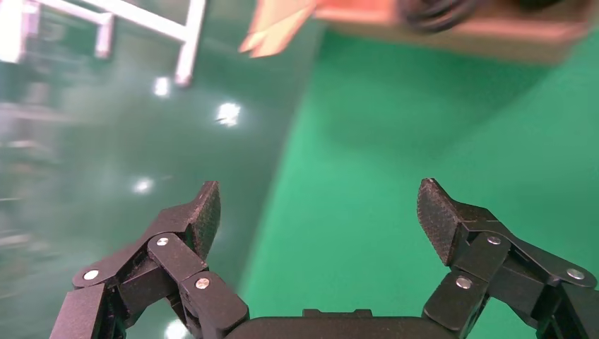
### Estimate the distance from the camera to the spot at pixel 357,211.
~30.2 centimeters.

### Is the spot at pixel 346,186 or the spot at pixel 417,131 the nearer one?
The spot at pixel 417,131.

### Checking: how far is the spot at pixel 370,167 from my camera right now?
~29.4 centimeters.

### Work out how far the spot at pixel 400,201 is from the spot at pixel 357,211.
~4.5 centimeters.

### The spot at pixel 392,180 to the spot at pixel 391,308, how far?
~11.8 centimeters.

